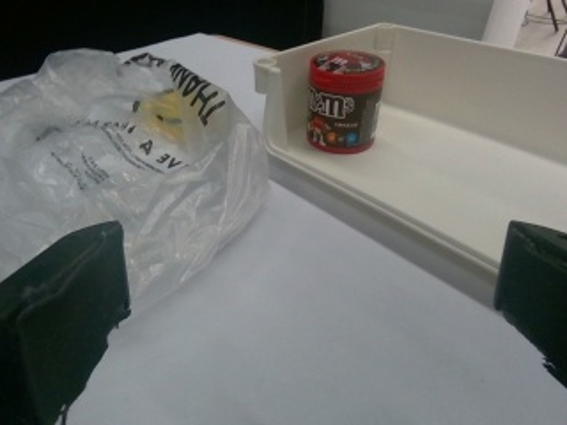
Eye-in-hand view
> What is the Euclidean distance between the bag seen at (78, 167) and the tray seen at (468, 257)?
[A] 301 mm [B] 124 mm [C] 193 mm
A
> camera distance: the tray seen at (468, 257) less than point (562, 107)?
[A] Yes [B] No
A
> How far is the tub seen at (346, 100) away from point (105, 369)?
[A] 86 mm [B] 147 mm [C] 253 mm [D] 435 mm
C
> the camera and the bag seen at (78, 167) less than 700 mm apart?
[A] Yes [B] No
A
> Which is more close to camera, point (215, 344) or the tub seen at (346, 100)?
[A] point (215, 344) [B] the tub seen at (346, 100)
A
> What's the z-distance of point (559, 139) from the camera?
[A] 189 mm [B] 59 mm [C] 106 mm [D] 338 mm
D
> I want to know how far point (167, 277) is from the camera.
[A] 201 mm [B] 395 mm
A
